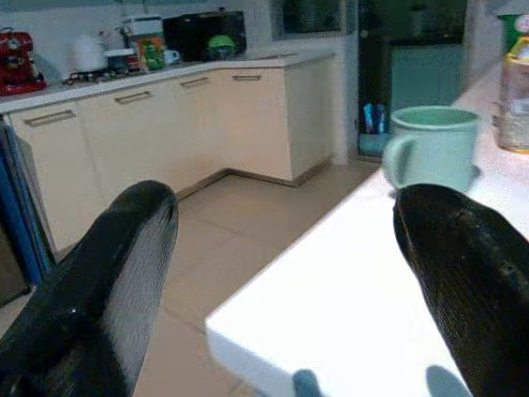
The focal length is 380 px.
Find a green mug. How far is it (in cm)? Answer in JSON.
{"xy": [433, 146], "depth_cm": 33.3}
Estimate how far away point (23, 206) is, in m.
1.390
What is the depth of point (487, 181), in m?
0.370
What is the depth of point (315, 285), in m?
0.256
